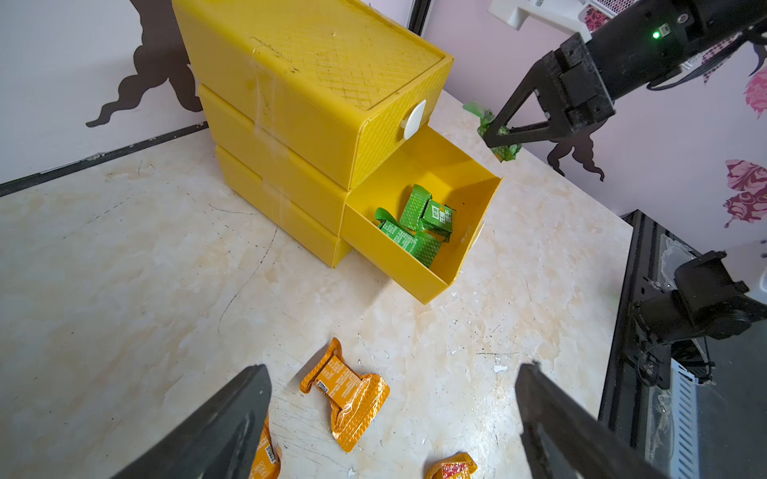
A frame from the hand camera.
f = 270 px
<question>I'm trying to aim at the green cookie near (506, 151) — tell me the sideways and up/down shift. Round it. Write numbers in words.</question>
<answer>Right thirteen centimetres; up three centimetres</answer>
<question>Along the line the hand is pointing, how far ahead of the fingertips does the green cookie near (506, 151) lie? Round it. Write numbers in words.</question>
<answer>Twenty-four centimetres</answer>
